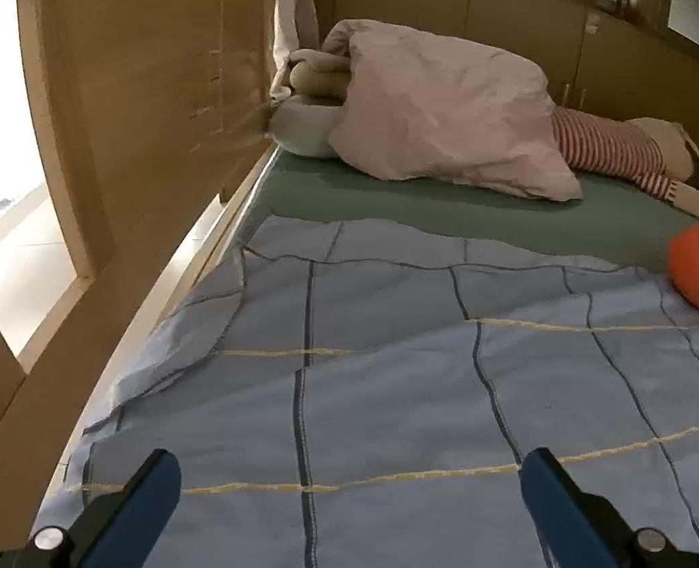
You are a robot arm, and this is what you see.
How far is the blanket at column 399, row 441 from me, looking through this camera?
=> Estimated at 29 cm.
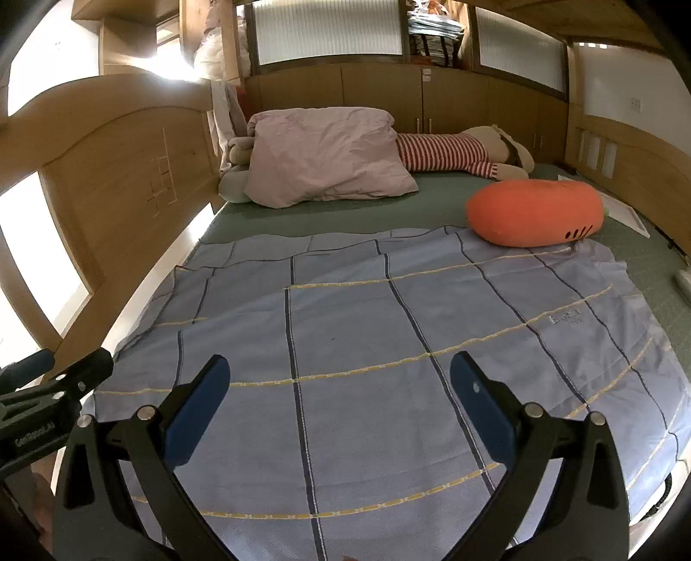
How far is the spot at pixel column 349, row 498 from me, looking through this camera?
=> Estimated at 18 cm.
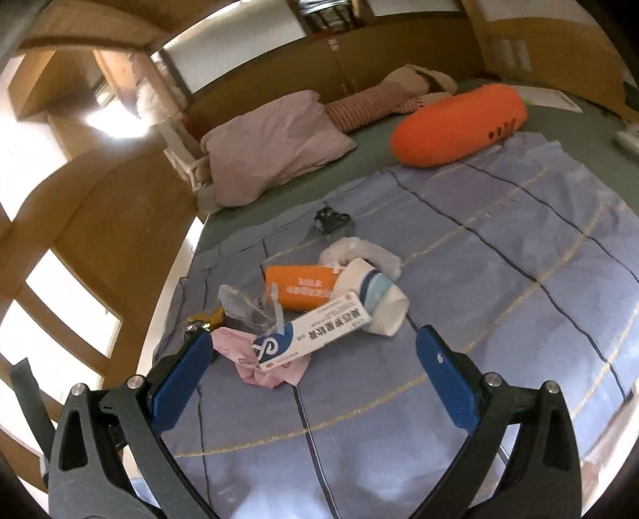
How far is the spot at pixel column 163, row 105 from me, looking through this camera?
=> Estimated at 89 cm.
